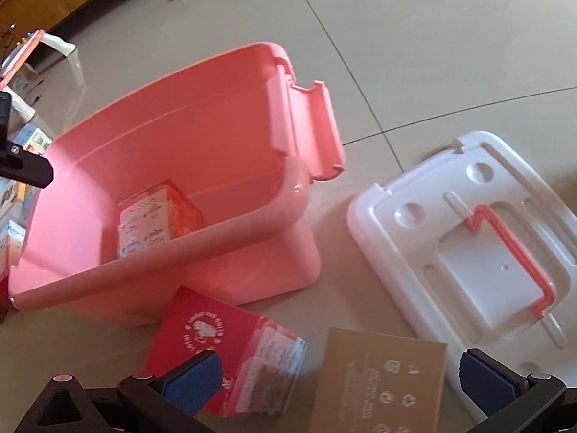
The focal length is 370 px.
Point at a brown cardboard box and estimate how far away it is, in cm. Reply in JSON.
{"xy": [380, 389], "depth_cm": 19.4}
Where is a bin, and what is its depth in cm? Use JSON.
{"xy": [291, 188], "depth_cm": 19.5}
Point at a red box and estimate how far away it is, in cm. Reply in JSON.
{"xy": [228, 350], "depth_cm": 21.5}
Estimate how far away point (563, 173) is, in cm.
34.1
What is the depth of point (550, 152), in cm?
35.3
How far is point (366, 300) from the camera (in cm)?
32.9
